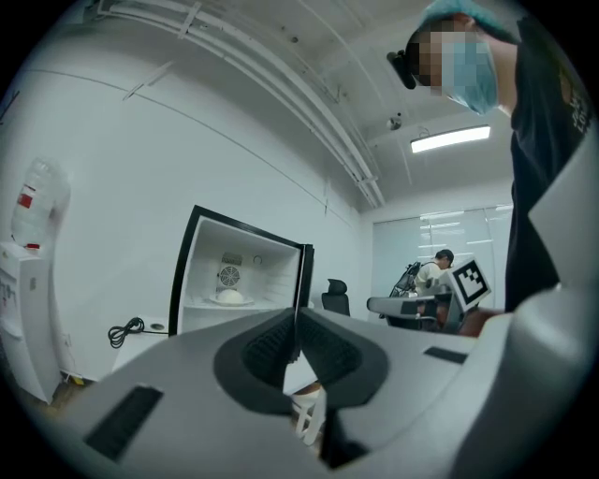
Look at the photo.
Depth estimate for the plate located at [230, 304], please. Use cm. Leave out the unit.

39

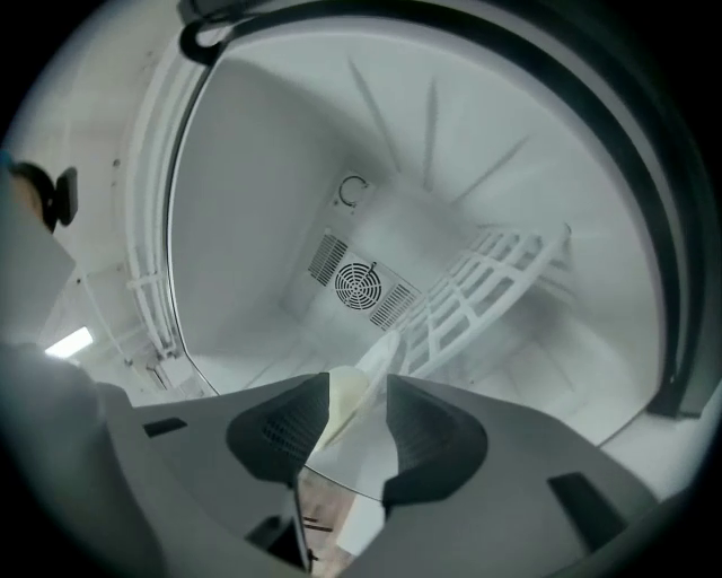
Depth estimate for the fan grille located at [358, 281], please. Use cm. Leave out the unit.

27

